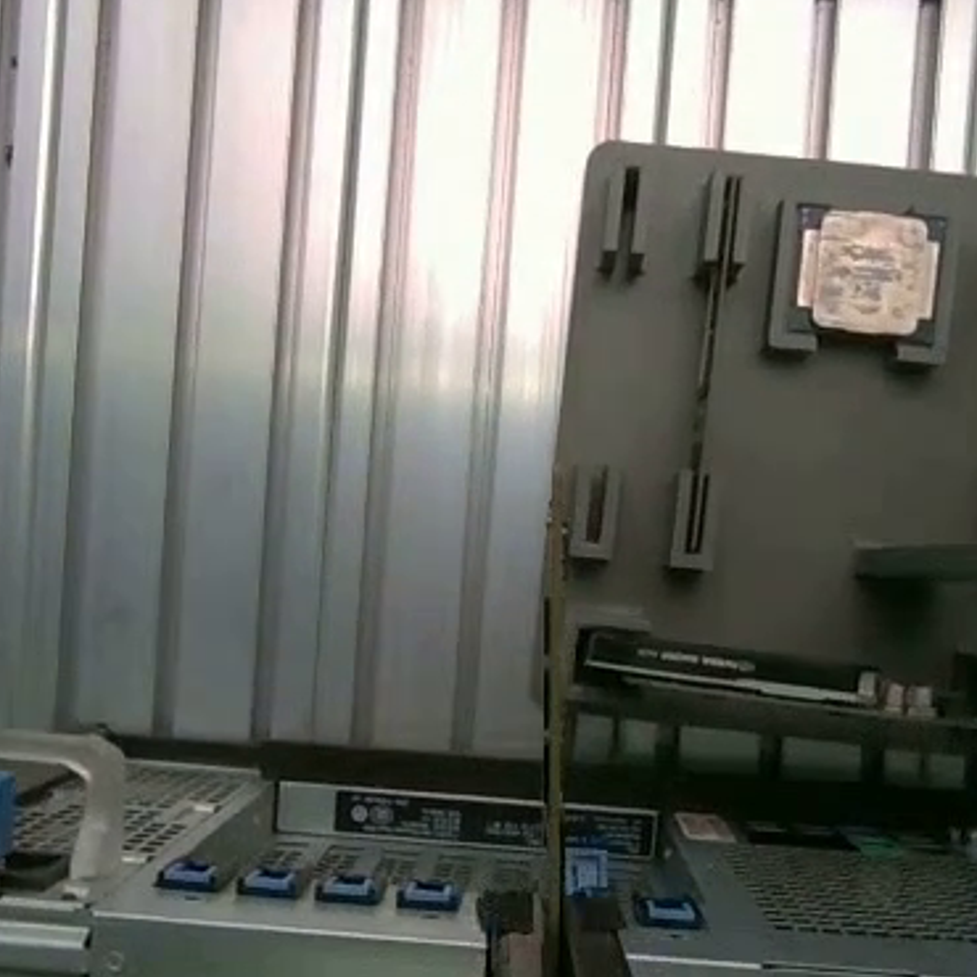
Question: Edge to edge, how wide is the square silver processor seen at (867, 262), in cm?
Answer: Somewhere near 5.0 cm.

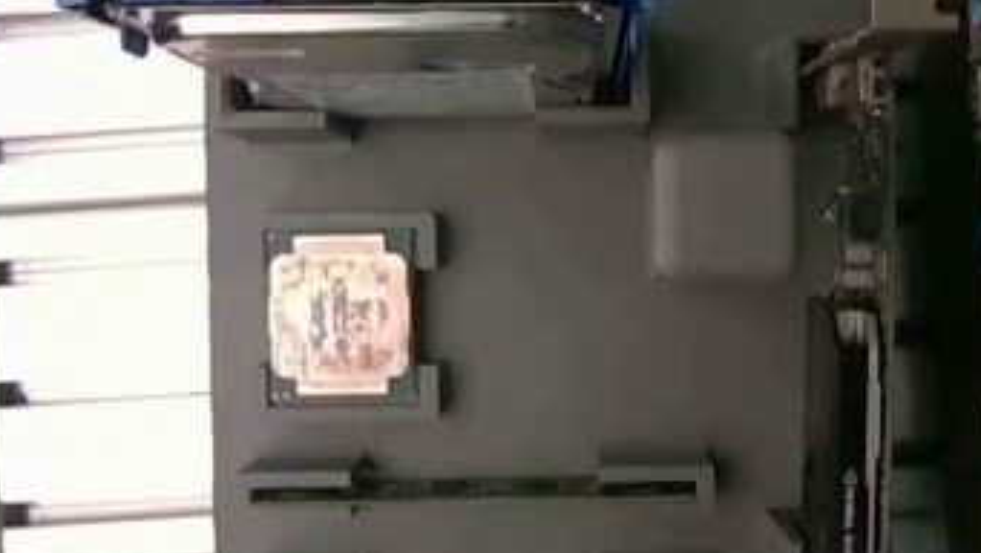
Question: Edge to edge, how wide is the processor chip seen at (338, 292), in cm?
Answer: Somewhere near 4.3 cm.

